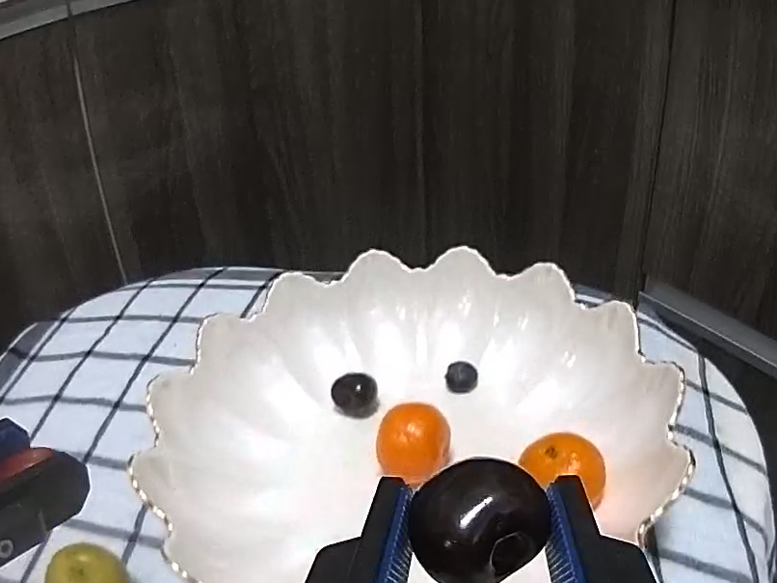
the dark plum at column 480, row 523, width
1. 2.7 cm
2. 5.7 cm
1. 2.7 cm
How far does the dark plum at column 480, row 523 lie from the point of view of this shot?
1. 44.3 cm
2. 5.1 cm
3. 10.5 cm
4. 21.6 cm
3. 10.5 cm
